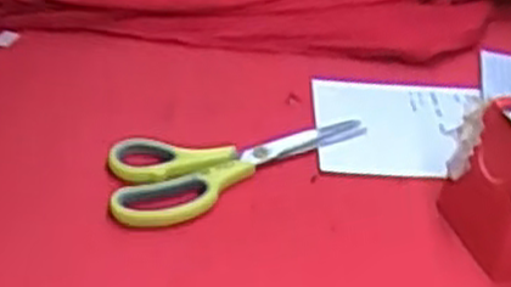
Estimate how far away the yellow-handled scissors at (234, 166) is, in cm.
60.6
